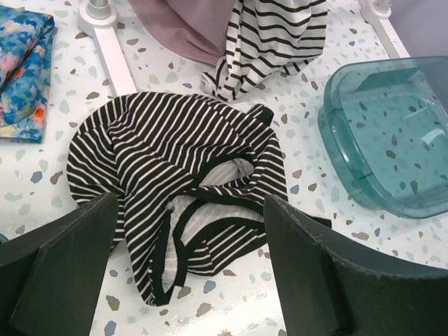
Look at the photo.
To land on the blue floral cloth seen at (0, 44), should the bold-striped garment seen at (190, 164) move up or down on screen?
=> Up.
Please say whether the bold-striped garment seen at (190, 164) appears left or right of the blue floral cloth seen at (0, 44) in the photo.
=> Right.
